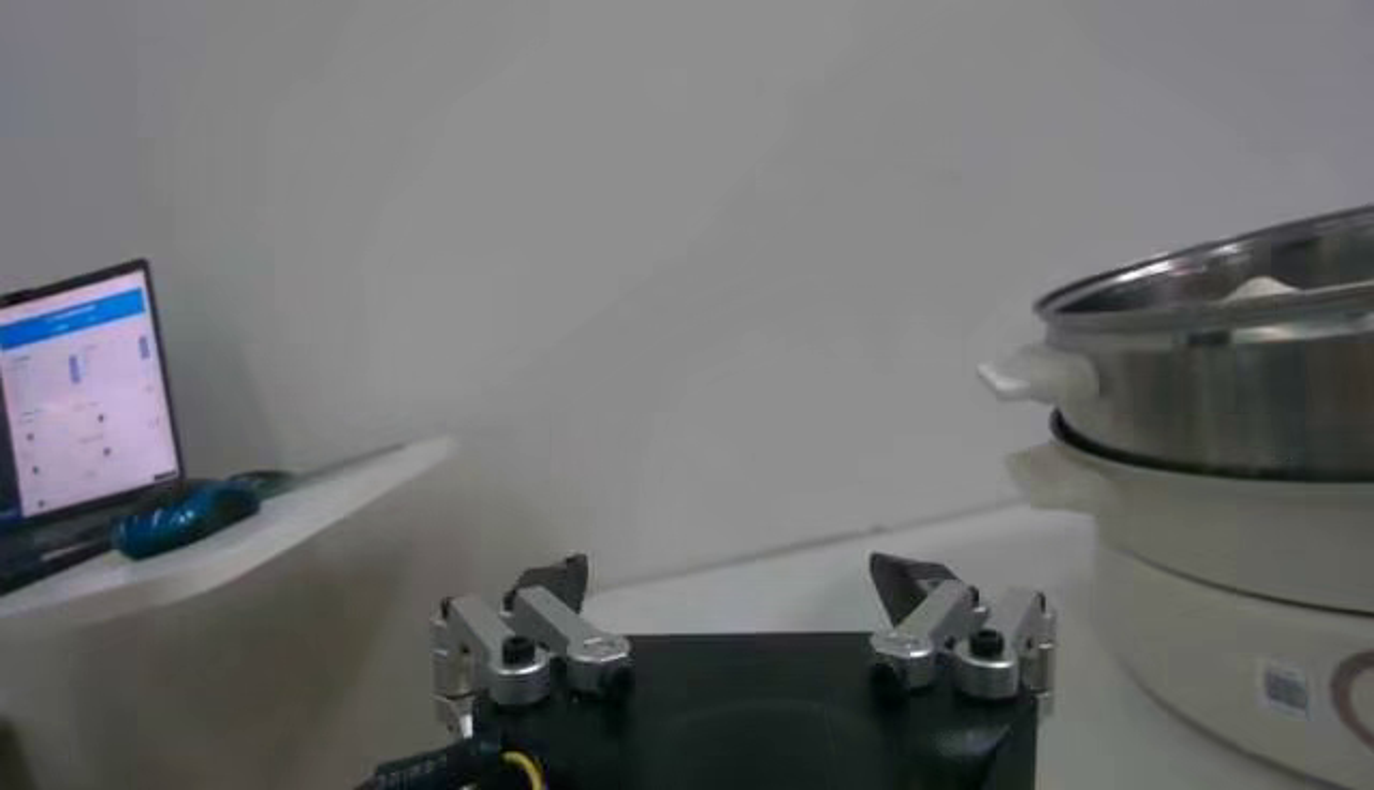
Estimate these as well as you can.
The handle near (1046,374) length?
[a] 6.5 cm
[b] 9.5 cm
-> [a]
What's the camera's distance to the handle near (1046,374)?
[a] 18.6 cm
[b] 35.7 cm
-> [b]
